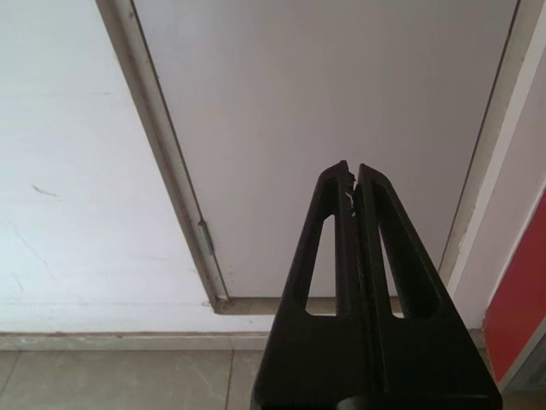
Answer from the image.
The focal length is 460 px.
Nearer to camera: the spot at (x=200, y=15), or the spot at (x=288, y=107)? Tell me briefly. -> Closer: the spot at (x=200, y=15)
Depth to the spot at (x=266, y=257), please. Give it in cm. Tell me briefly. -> 103.2 cm.
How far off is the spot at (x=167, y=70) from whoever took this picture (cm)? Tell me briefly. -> Somewhere near 68.9 cm.
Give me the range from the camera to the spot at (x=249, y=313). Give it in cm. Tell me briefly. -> Maybe 116.4 cm.
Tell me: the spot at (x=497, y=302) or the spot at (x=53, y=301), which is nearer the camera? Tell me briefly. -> The nearer one is the spot at (x=497, y=302).
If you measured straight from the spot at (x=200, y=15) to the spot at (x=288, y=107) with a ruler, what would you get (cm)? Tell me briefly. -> Around 18.7 cm, point to point.
